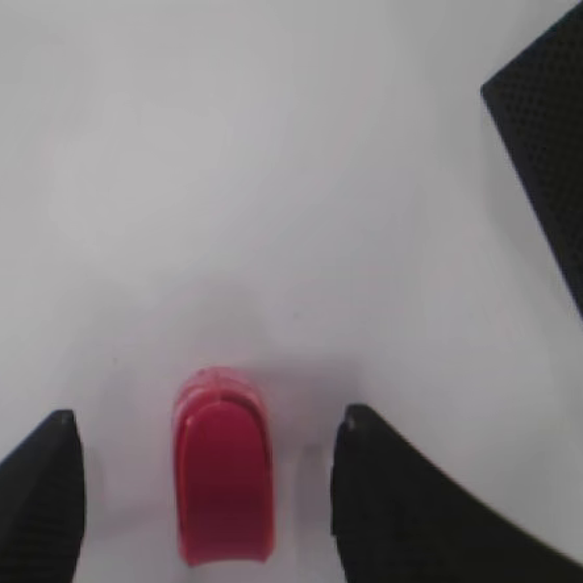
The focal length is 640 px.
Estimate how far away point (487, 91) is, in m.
0.162
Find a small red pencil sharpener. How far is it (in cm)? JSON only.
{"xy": [223, 440], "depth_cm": 12.5}
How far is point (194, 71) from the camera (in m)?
0.167
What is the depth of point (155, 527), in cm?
15.7
